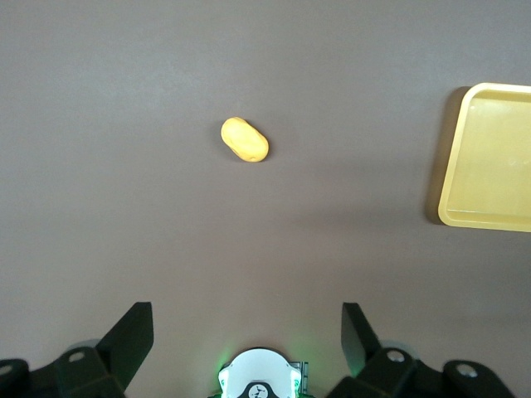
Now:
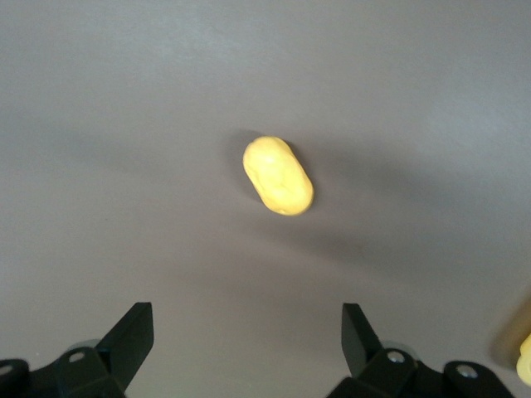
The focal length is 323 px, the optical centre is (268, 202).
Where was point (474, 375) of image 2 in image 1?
on the gripper
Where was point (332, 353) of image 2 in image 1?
[321, 250]
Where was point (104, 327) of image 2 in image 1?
[168, 282]
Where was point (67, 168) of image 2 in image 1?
[120, 179]
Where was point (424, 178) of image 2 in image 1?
[331, 115]
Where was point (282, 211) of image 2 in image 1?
[253, 159]
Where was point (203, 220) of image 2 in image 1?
[210, 184]
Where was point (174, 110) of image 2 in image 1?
[174, 123]
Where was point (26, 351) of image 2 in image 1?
hidden
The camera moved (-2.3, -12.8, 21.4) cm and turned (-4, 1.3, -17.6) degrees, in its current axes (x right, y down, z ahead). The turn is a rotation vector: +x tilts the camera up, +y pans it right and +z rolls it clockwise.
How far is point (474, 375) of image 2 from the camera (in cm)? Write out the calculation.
Same point in image 1: it moves with the camera, so can't triangulate
Estimated depth ≈ 9.2 cm
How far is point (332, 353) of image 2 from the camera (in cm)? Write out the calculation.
Same point in image 1: (321, 250)
Lens distortion: small
Corrected for the turn = (321, 250) rotated by (4, -1.3, 17.6) degrees = (300, 240)
Parallax in y = 240 - 353 = -113 px
Pixels from centre = 240 - 202 = 38 px
Depth = (focal length × move down - pixels from centre × move ahead) / parallax = (323 × (-12.8) - 38 × 21.4) / (-113) = (-4134.4 - 813.2) / (-113) = -4947.6 / (-113) = 43.8 cm
